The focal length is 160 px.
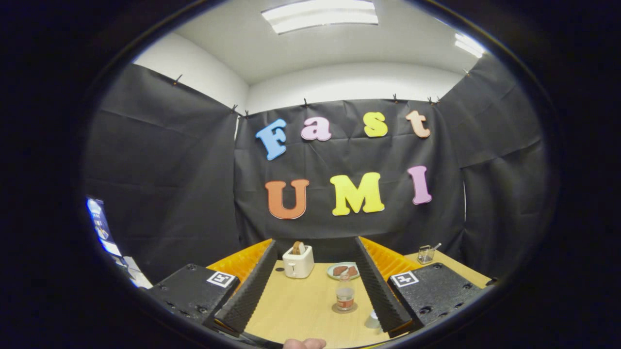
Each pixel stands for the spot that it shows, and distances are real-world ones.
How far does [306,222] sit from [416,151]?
3.318ft

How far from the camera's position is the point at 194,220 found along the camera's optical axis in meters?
0.75

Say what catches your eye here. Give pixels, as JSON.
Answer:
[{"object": "coaster", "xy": [336, 309]}, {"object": "table", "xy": [300, 310]}]

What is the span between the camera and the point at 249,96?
6.560 feet

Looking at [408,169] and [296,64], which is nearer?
[408,169]

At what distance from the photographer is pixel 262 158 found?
1185mm

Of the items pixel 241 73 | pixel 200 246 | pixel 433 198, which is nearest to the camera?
pixel 200 246

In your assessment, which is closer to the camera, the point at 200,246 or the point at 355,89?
the point at 200,246

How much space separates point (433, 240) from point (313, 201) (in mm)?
986

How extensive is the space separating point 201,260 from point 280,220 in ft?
2.16

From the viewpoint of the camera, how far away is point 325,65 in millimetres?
1842

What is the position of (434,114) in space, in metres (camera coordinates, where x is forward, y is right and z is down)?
(1.062, 1.136, -0.721)

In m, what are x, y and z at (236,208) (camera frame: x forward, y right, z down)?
(1.100, -0.598, 0.243)

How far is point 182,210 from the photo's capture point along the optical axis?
0.69 meters

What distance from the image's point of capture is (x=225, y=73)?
4.943 ft

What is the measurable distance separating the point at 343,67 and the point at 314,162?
1.92 metres

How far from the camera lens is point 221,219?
94.0cm

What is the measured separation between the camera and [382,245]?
918mm
